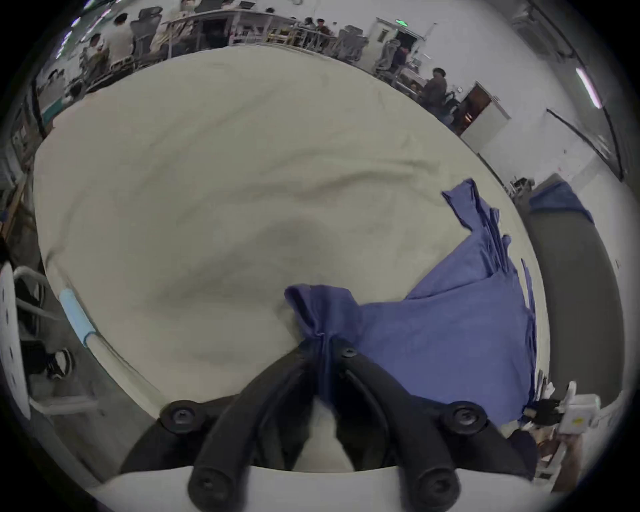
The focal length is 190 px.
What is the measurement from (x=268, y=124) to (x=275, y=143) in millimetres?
41

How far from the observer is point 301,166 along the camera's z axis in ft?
0.570

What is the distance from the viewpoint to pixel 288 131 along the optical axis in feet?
0.626

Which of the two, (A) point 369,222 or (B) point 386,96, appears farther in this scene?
(B) point 386,96

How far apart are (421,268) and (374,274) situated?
6.0 cm

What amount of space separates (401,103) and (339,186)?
2.191ft

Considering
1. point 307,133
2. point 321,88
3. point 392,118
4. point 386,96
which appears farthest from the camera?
point 386,96

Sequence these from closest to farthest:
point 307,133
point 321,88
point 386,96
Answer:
1. point 307,133
2. point 321,88
3. point 386,96

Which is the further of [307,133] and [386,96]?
[386,96]

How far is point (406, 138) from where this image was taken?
12.33 inches

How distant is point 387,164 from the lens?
23.0 cm

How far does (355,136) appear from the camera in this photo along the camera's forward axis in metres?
0.235

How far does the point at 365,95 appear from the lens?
370mm

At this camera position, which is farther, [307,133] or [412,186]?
[412,186]

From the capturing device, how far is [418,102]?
2.727 m

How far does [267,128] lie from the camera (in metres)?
0.182

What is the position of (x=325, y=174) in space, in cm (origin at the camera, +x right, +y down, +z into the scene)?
(0.6, -8.1, 17.7)

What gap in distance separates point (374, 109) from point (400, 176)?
24.3 cm

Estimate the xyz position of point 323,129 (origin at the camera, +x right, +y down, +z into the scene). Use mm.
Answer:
(5, -169, 216)

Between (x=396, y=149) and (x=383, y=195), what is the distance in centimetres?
14.4

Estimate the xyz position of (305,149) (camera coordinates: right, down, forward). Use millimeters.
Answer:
(-16, -117, 186)

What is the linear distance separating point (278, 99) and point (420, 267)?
305 millimetres

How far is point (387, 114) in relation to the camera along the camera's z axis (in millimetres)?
350
